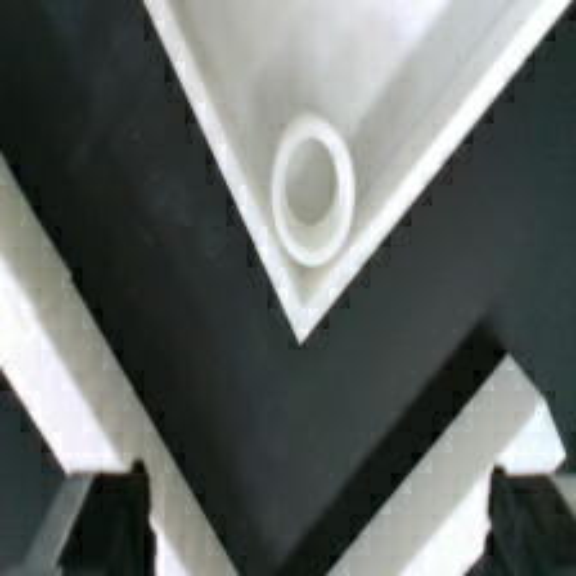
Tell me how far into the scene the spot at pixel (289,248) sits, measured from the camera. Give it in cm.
Roughly 15.6 centimetres
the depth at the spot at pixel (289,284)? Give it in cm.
Roughly 15.6 centimetres
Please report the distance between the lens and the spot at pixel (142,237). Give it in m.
Roughly 0.183 metres
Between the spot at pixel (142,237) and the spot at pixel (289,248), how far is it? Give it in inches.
Roughly 2.8 inches
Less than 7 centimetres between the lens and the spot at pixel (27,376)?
No
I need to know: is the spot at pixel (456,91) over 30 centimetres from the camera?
No
